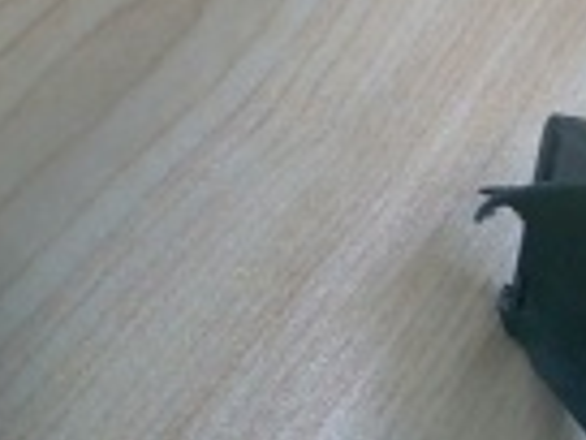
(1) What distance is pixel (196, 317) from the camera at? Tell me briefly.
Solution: 10.4 cm or so.
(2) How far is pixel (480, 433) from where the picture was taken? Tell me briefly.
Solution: Estimated at 10.5 cm.
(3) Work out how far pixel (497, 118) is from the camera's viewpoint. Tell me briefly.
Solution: 12.1 cm from the camera.
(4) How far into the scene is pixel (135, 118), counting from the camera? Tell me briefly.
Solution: Roughly 11.2 cm from the viewpoint.
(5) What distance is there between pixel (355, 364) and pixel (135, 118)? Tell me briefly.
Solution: About 3.8 cm, straight-line.
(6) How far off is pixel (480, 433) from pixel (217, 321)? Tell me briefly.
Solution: Around 3.0 cm, point to point.
